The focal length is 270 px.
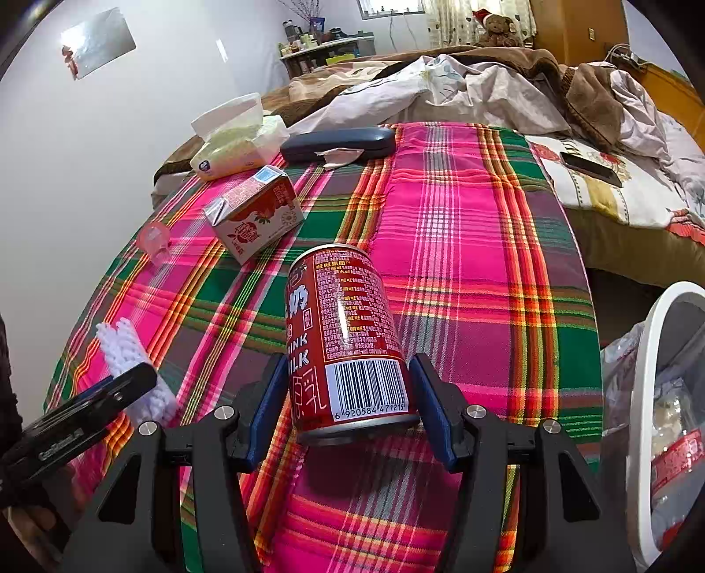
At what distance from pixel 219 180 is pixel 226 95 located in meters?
1.606

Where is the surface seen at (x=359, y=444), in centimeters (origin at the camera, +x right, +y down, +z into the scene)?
(0.7, 7.3, 11.7)

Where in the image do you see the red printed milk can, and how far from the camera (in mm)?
(347, 339), 97 mm

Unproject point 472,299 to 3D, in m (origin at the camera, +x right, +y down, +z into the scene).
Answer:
(0.075, 0.004, 0.149)

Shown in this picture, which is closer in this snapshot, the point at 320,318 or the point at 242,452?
the point at 242,452

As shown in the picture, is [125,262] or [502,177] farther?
[125,262]

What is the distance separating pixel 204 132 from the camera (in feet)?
1.086

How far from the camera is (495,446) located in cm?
5.7

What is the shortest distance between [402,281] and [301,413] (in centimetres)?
10.8

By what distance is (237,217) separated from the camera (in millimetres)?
188

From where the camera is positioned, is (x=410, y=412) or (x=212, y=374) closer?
(x=410, y=412)

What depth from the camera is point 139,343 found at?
174 mm

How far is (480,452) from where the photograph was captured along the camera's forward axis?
0.057 metres

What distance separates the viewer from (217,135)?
1.077ft

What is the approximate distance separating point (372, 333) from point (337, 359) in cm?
1.7

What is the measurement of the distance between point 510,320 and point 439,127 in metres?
0.280

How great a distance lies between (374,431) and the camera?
3.46 inches

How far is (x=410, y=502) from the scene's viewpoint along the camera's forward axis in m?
0.094
